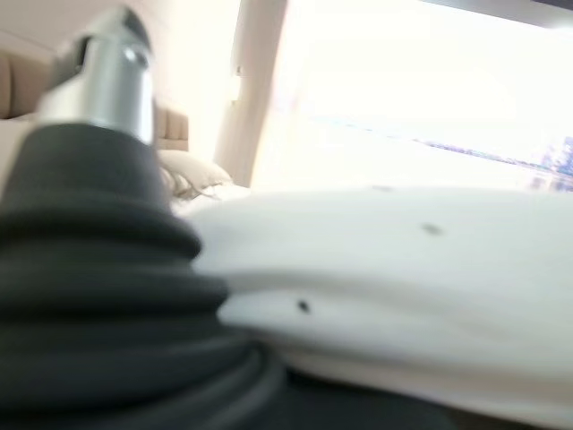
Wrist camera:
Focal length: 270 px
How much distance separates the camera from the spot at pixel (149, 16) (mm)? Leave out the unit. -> 1365
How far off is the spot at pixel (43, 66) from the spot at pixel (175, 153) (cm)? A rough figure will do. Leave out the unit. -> 66
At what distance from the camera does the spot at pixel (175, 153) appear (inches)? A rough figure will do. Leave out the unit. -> 58
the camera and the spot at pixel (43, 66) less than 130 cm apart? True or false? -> true
